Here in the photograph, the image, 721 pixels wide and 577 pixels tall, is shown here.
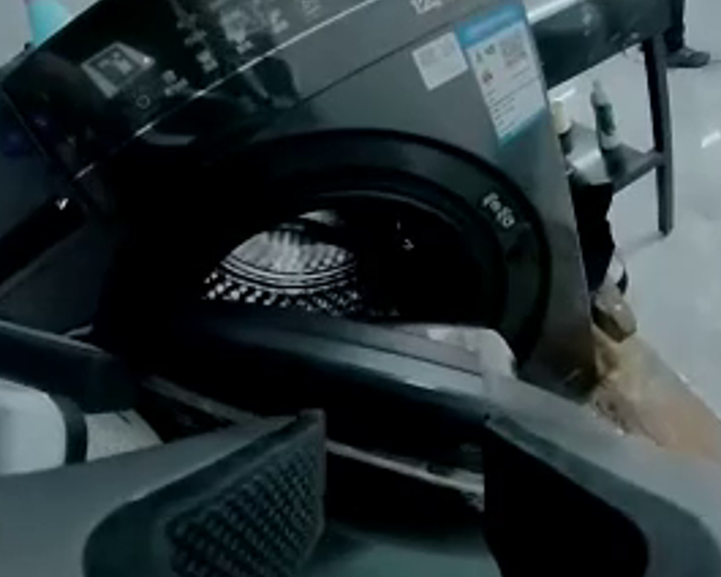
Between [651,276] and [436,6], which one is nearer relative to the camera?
[436,6]

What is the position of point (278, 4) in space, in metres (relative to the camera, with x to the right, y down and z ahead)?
(-0.060, -0.191, 0.238)

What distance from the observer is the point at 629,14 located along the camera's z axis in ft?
2.10

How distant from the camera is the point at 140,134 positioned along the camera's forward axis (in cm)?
27.0

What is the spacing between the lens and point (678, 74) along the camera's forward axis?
5.349ft

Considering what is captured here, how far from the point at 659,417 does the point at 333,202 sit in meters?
0.71

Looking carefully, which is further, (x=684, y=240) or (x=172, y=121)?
(x=684, y=240)

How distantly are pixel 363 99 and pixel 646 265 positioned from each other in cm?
122.6

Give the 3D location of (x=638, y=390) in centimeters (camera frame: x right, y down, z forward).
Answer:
(51.5, 21.1, 68.3)

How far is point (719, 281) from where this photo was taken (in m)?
0.96

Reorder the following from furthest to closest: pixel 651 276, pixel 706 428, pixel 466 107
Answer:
pixel 651 276 → pixel 706 428 → pixel 466 107

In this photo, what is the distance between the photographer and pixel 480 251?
424 millimetres

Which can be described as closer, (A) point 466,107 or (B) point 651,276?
(A) point 466,107

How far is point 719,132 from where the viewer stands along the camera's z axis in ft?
4.18

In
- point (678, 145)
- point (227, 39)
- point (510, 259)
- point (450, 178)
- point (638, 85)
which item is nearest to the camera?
point (227, 39)

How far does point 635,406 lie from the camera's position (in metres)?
0.67

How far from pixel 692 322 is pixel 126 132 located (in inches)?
51.09

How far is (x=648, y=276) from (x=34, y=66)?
56.01 inches

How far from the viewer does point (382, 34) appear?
0.26m

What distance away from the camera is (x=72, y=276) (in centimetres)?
33.0

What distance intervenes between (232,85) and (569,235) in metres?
0.38

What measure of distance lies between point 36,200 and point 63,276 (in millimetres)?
74

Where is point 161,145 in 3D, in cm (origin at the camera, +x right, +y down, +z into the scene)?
(-14.8, -10.0, 27.7)
